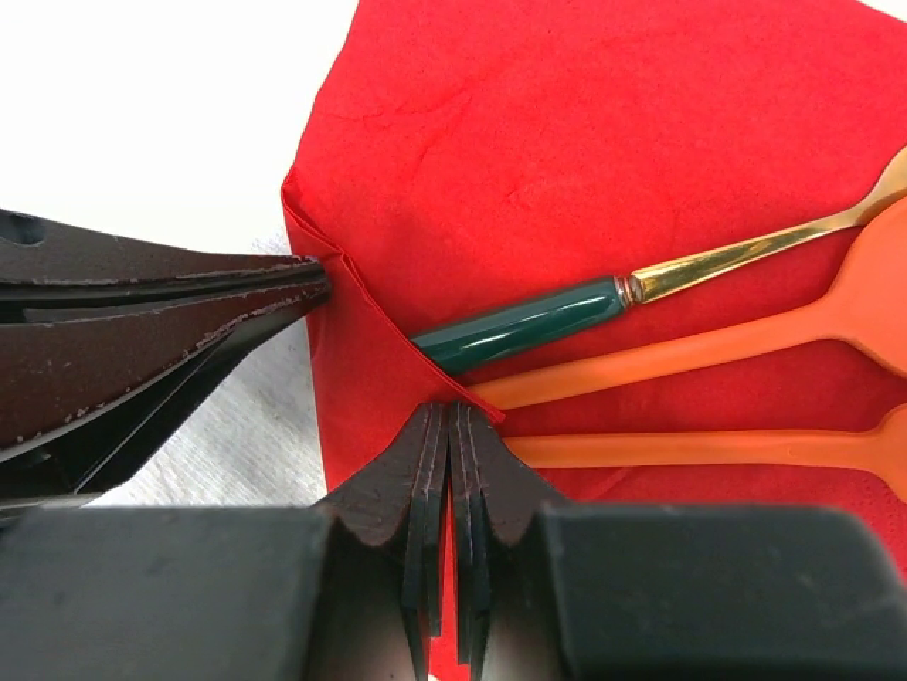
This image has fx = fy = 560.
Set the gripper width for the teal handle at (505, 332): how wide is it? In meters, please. 0.011 m.
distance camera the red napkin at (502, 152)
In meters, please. 0.140 m.
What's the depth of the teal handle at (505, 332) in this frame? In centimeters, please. 13.9 cm.
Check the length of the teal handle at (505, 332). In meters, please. 0.051 m.
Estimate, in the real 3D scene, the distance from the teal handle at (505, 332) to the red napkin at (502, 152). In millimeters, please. 45 mm.
